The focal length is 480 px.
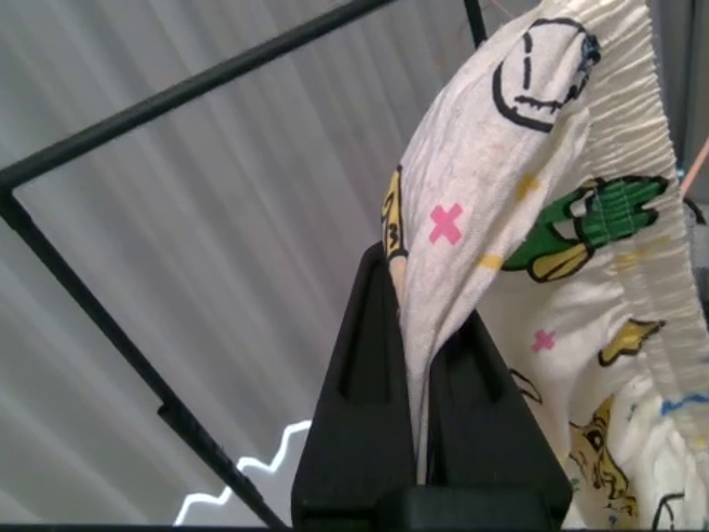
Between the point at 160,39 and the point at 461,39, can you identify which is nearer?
the point at 160,39

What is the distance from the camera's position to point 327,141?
51.24 inches

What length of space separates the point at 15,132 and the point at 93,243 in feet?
0.925

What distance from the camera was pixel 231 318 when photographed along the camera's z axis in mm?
1366

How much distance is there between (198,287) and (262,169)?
1.176 feet

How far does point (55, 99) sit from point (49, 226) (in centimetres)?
28.2

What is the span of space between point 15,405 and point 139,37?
0.935 metres

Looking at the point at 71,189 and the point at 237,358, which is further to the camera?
the point at 237,358

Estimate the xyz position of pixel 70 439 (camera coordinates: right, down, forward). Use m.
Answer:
(-0.754, 0.461, 1.279)

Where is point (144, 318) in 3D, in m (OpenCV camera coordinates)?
(-0.549, 0.137, 1.265)

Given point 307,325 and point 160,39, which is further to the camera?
point 307,325

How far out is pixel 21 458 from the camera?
1.241 meters

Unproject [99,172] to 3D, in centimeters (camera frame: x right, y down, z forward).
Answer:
(-58.8, -21.7, 111.8)

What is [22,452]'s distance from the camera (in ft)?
4.064

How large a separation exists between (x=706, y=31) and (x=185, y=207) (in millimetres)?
1686

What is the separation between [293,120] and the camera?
4.093 ft

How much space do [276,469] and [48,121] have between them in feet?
3.702

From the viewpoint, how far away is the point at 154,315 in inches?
50.09

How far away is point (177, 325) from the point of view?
130.7 centimetres

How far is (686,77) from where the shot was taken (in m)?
1.600

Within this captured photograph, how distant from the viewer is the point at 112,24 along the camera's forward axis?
1.033 meters
